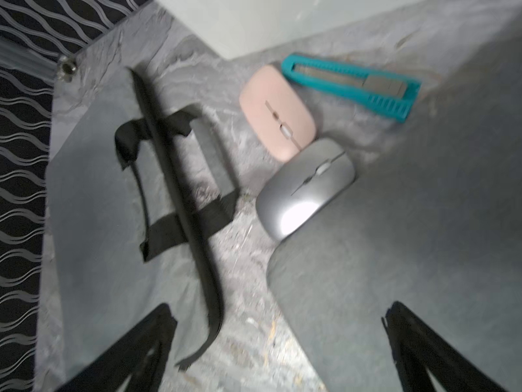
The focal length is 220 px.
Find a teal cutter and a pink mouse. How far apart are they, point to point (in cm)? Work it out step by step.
Teal cutter: at (350, 85), depth ≈ 20.0 cm
Pink mouse: at (277, 111), depth ≈ 21.5 cm
Offset in the image plane ≈ 7.0 cm
Depth offset = 21.5 - 20.0 = 1.5 cm
Total distance = sqrt(offset in the image plane^2 + depth offset^2) = sqrt(7.0^2 + 1.5^2) = 7.2 cm
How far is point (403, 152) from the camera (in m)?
0.176
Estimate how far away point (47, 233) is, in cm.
45.1
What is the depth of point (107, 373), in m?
0.061
